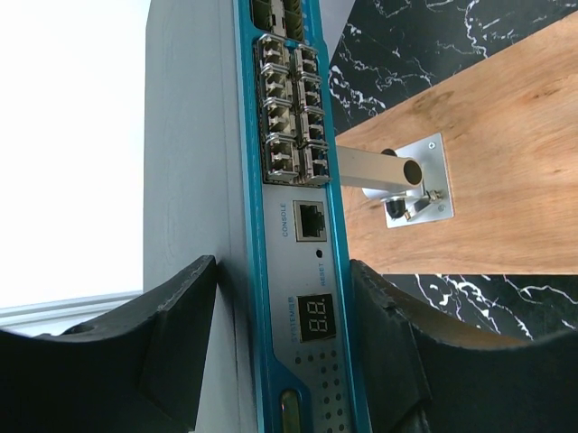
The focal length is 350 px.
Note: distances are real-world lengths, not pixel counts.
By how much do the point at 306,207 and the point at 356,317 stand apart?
55mm

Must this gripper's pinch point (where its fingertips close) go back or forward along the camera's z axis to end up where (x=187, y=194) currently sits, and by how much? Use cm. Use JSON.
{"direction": "forward", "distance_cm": 4.9}

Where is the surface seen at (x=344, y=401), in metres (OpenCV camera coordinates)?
(0.009, 0.031, 0.059)

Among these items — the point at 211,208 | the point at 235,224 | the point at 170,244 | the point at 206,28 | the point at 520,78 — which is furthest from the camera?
the point at 520,78

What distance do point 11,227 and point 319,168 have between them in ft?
1.978

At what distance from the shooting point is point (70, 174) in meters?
0.524

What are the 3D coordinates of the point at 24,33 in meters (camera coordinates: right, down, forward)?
(-0.297, -0.208, 0.390)

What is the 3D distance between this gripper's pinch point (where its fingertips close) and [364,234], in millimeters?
390

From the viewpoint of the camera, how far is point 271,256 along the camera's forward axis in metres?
0.119

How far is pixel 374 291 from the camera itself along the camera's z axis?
0.338ft

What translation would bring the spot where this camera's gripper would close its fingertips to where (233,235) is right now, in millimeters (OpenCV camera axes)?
(-19, -13, -20)

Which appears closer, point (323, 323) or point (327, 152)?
point (323, 323)

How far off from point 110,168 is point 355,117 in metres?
0.388

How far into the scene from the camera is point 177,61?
0.242m

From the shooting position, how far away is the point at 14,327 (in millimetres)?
34

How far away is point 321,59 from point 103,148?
47.6 centimetres

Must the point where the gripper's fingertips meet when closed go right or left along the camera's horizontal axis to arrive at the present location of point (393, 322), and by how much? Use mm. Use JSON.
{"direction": "right", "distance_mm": 24}

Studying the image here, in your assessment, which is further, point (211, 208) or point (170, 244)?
point (170, 244)

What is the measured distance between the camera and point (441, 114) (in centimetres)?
40.5

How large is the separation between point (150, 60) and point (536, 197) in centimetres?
40.9

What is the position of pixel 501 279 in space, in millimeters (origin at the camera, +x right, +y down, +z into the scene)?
(221, 62, 365)

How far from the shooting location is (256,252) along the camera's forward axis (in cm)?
11.6

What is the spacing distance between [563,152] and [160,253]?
353 mm

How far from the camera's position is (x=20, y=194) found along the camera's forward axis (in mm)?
510

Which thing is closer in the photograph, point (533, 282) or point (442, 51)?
point (533, 282)

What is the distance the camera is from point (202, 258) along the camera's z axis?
0.139m

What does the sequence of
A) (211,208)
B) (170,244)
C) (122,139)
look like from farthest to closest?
(122,139) > (170,244) > (211,208)
